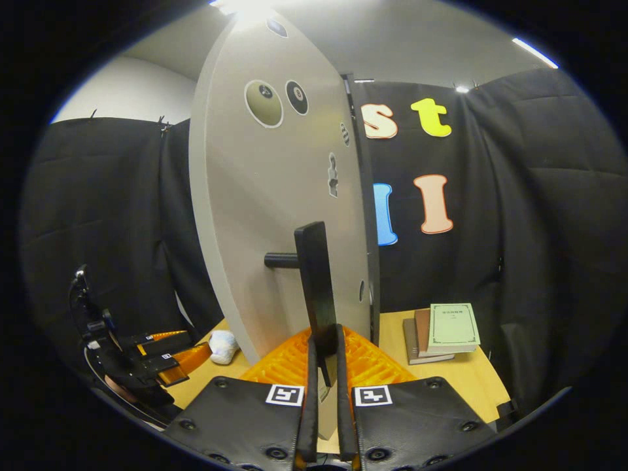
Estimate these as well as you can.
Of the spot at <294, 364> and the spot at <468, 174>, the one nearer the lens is the spot at <294, 364>.
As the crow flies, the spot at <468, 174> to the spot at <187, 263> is 56.1 inches.
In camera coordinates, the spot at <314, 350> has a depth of 3.9 inches.
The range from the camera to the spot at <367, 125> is 32.4 inches.
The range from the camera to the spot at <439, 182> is 32.5 inches.
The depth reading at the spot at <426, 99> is 30.8 inches.
